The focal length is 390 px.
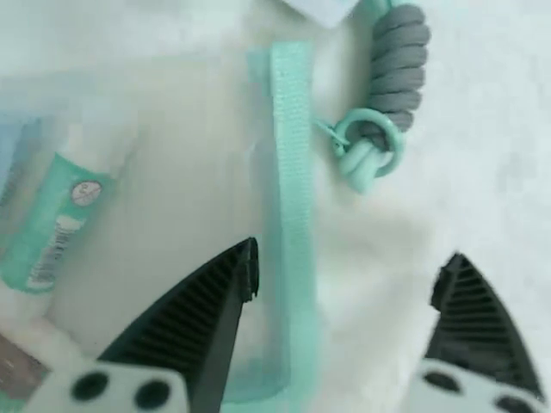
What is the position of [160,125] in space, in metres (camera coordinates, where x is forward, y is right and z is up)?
(0.152, -0.048, 0.032)

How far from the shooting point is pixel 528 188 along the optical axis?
5.57 inches

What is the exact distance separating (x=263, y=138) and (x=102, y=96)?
65 millimetres

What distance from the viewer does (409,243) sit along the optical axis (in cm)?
14.7

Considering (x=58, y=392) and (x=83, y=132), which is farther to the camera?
(x=83, y=132)

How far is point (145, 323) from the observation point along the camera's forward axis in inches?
3.64

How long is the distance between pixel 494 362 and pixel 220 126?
0.381 ft

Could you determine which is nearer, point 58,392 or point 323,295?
point 58,392

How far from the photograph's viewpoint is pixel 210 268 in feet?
0.378

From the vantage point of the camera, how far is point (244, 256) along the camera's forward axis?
12.5cm

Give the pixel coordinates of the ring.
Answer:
[368, 148]

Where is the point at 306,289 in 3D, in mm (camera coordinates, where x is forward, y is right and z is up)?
(145, 9, -31)

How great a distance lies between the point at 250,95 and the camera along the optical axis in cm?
14.8

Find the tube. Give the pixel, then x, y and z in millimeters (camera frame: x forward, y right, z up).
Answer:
(52, 233), at (150, -89, -10)

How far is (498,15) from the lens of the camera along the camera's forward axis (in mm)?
135

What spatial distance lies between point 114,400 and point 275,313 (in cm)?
9.1

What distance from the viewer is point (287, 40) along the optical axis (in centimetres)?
14.4

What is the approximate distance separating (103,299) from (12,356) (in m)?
0.041
